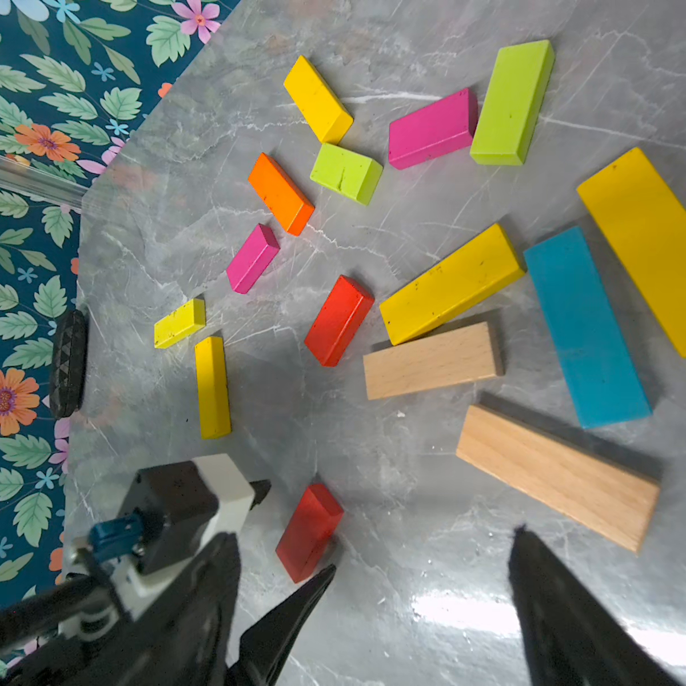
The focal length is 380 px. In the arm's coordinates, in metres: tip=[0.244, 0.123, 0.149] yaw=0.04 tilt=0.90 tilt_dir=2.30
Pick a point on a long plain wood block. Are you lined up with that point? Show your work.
Long plain wood block: pixel (579, 484)
Spot straight below the gripper: (520, 483)
Offset right in the picture ≈ 0.027 m
Offset up in the picture ≈ 0.003 m
Picture right, in the arm's axes = (cos(yaw), sin(yaw)) = (cos(0.04), sin(0.04)) = (0.999, 0.040)
Picture up, in the arm's axes = (-sin(yaw), cos(yaw)) = (-0.040, 0.999)
Move = offset right × picture right + offset up × picture up = 0.027 × (0.999, 0.040) + 0.003 × (-0.040, 0.999) = (0.027, 0.004) m
Target = tip + move = (0.244, 0.123) + (0.027, 0.004) = (0.271, 0.127) m
Length of the move = √(0.027² + 0.004²) = 0.027 m
Lined up (within 0.02 m)? 0.027 ≥ 0.02, so no
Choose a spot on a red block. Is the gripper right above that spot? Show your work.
Red block: pixel (316, 515)
Spot straight below the gripper: (520, 483)
Offset right in the picture ≈ -0.139 m
Offset up in the picture ≈ -0.034 m
Picture right, in the arm's axes = (cos(yaw), sin(yaw)) = (cos(0.04), sin(0.04)) = (0.999, 0.040)
Picture up, in the arm's axes = (-sin(yaw), cos(yaw)) = (-0.040, 0.999)
Move = offset right × picture right + offset up × picture up = -0.139 × (0.999, 0.040) + (-0.034) × (-0.040, 0.999) = (-0.138, -0.040) m
Target = tip + move = (0.244, 0.123) + (-0.138, -0.040) = (0.106, 0.083) m
Length of the move = √((-0.138)² + (-0.040)²) = 0.144 m
Lined up (within 0.02 m)? 0.144 ≥ 0.02, so no
